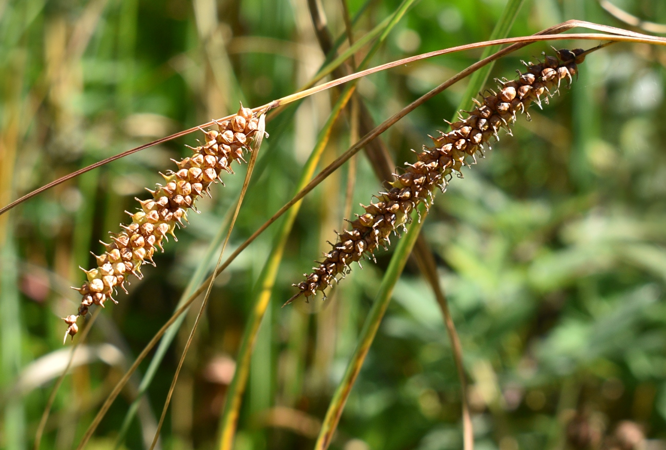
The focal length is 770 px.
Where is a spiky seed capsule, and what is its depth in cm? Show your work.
Pixel: (439, 166)
Edges: (287, 302), (579, 48)
Span in the image = sqrt((579 - 287)^2 + (302 - 48)^2) = 387 px
Real span ≈ 5.3 cm
Depth = focal length * real span / span in the image = 770 * 5.3 / 387 = 10.5 cm
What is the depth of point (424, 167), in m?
0.105
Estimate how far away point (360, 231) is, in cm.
10.5
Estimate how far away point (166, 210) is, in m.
0.104
